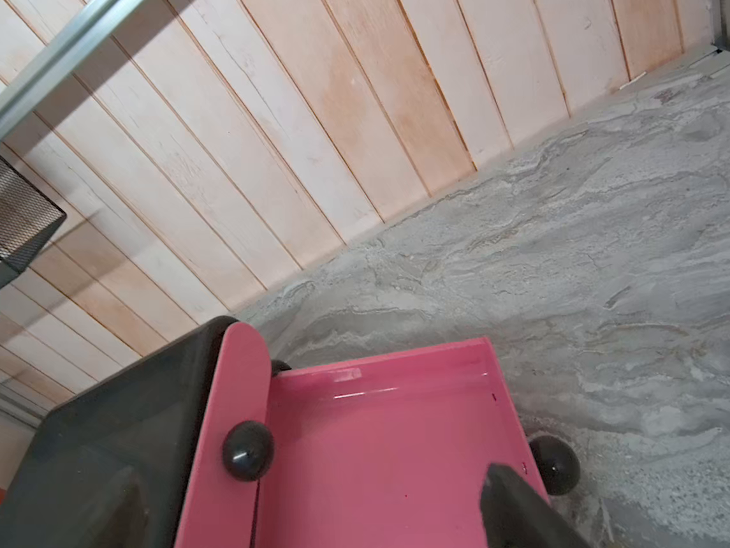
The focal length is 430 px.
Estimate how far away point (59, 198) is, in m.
0.607
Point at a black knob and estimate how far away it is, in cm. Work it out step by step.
Location: (247, 441)
Edge pixels: (222, 451), (273, 451)
Size in pixels = 273 − 222 = 51 px
Real size ≈ 2.9 cm
Depth = focal length × real size ÷ size in pixels = 430 × 2.9 ÷ 51 = 24.5 cm
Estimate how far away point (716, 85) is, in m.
0.409
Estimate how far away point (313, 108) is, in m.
0.527
